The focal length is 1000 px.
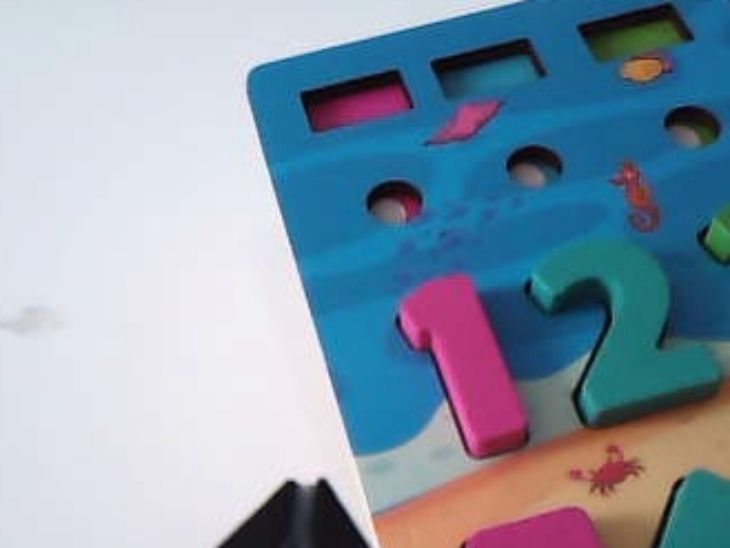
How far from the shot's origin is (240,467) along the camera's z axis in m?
0.237

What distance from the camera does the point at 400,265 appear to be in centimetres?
21.8

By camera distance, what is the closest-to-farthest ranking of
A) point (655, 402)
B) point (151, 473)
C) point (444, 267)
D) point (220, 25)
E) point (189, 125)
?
point (655, 402)
point (444, 267)
point (151, 473)
point (189, 125)
point (220, 25)

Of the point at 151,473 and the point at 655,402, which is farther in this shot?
the point at 151,473

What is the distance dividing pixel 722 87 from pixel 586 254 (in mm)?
64

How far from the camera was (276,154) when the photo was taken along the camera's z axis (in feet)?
0.782

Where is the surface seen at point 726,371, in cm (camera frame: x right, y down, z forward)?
(7.2, 1.9, 19.9)

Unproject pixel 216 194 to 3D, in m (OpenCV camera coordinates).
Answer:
(-0.048, -0.026, 0.328)

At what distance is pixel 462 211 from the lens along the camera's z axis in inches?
8.88

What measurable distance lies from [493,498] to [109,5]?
345mm

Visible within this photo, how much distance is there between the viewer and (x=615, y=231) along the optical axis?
0.220 m

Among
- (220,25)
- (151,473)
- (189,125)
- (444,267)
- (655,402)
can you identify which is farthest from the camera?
(220,25)

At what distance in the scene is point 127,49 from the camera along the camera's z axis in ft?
1.383

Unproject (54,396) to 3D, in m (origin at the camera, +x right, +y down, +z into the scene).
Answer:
(-0.082, 0.032, 0.261)

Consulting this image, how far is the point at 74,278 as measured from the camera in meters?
0.299

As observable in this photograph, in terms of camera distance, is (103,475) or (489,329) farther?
(103,475)

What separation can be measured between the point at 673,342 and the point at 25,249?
0.202 m

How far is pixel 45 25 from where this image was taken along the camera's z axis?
17.62 inches

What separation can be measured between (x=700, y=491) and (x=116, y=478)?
134mm

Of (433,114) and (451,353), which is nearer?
(451,353)

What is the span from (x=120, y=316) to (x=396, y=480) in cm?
12.4

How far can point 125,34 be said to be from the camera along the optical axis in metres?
0.433

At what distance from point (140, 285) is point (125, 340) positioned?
2.3 cm
